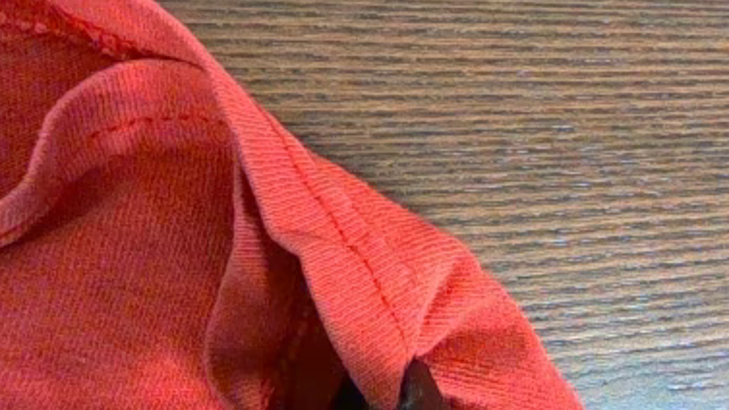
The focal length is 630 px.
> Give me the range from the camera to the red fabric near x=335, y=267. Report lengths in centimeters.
9.4 cm
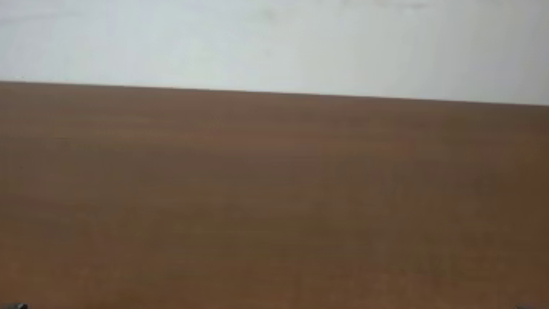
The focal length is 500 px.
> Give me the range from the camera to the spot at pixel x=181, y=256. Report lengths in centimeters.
36.6 cm
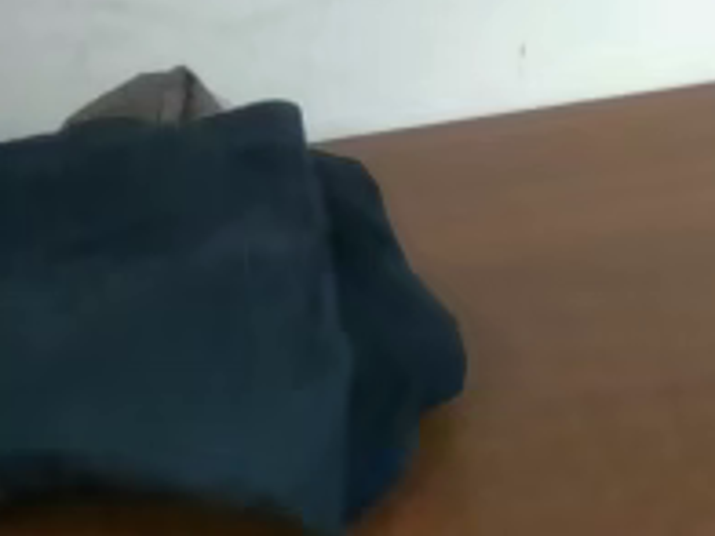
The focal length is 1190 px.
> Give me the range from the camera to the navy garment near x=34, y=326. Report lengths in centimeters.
39.8 cm
